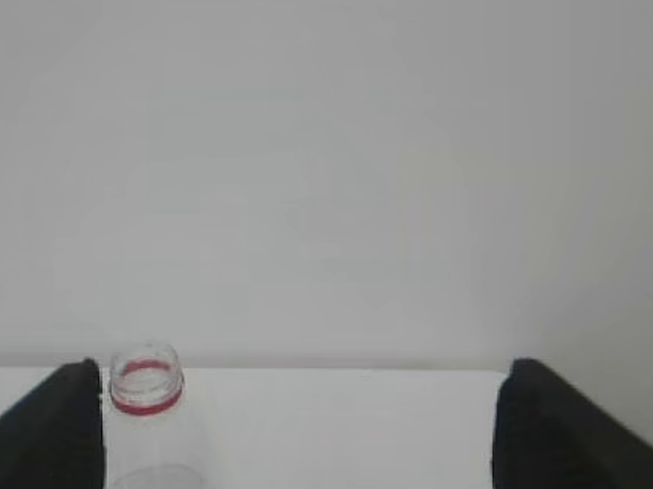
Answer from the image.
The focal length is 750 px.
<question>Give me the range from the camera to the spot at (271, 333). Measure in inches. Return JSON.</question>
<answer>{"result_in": 24.8}</answer>
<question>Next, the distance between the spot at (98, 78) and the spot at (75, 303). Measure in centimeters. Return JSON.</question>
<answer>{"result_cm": 19.4}</answer>
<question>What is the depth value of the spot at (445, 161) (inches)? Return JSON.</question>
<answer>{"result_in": 21.8}</answer>
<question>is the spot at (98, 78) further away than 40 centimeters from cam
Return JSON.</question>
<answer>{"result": true}</answer>
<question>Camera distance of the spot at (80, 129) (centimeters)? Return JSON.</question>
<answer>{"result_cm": 52.2}</answer>
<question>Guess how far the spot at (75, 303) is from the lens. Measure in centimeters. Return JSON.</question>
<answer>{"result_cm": 60.2}</answer>
